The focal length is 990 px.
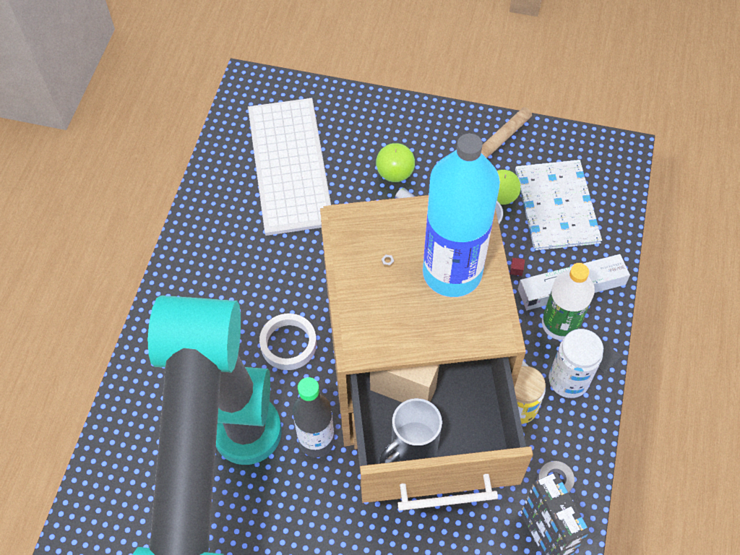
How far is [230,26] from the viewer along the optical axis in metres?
3.241

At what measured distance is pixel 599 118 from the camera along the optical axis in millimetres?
3048

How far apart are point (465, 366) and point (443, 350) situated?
0.516 feet

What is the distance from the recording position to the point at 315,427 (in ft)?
4.964

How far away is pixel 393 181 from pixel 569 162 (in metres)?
0.345

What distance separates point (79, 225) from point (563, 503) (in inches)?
74.51

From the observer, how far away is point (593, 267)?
1.765m

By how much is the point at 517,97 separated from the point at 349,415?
1.710 m

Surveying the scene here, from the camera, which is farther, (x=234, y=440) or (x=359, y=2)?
(x=359, y=2)

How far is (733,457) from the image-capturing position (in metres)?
2.520

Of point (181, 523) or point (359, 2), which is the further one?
point (359, 2)

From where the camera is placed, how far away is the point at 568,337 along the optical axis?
158.6cm

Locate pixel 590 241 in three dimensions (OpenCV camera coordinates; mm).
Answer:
(407, -66, 1821)

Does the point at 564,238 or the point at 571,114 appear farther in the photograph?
the point at 571,114

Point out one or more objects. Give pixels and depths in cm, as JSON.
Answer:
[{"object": "book", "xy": [558, 205], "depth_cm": 186.0}]

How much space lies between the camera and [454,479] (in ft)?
4.544

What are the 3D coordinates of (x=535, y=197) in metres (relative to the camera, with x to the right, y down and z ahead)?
(0.315, -0.151, 1.869)

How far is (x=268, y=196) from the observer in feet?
6.121
